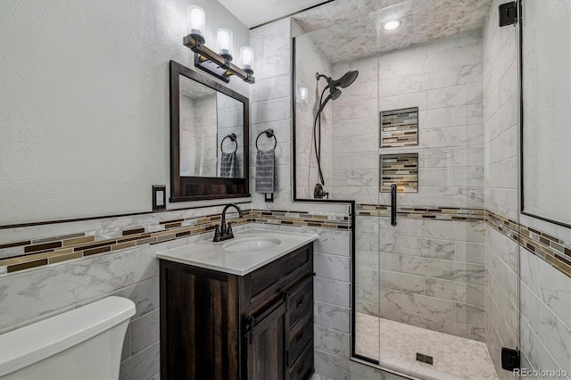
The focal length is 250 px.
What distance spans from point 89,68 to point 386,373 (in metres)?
2.25

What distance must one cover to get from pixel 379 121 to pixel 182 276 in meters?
1.87

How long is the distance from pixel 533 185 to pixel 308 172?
1.29 metres

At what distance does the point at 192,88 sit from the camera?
1497 mm

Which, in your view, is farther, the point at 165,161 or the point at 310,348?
the point at 310,348

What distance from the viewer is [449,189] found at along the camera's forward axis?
2.00 m

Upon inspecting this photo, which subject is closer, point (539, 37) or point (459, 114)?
point (539, 37)

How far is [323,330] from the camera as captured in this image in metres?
1.73

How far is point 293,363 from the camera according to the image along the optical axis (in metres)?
1.45

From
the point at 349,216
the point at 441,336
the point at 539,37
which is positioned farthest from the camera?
the point at 441,336

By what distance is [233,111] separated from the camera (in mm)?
1816

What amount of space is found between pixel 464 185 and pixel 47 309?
253cm

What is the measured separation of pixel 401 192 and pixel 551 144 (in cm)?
120

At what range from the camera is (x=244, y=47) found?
1.82 metres

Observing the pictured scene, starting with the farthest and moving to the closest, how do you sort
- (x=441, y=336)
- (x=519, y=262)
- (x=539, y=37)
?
(x=441, y=336)
(x=519, y=262)
(x=539, y=37)

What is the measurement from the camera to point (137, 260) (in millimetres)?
1208

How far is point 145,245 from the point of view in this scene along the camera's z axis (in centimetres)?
125

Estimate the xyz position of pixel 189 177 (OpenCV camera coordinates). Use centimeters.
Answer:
(-57, -8, 149)

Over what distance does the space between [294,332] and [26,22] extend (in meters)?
1.81

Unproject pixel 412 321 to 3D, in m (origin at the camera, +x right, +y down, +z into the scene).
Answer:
(1.07, 1.10, 2.10)

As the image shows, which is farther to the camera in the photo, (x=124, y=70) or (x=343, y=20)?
(x=343, y=20)

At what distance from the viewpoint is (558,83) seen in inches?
34.6

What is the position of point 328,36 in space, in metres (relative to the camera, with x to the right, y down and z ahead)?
(0.34, -1.22, 1.98)
